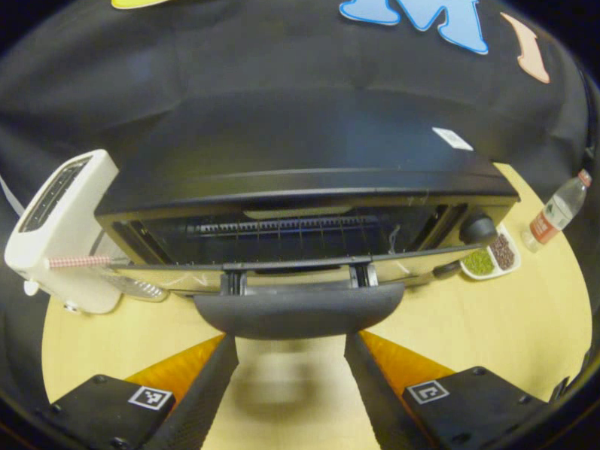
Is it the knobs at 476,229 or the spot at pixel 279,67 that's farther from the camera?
The spot at pixel 279,67 is the farther one.

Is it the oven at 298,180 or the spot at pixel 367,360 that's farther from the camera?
The oven at 298,180 is the farther one.

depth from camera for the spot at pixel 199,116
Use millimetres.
It's about 223mm away.

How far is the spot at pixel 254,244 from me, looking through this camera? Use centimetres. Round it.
Around 30cm.

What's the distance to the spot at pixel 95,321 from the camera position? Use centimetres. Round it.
The camera is 23cm from the spot at pixel 95,321.

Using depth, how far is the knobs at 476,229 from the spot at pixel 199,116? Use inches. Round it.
It comes to 12in.

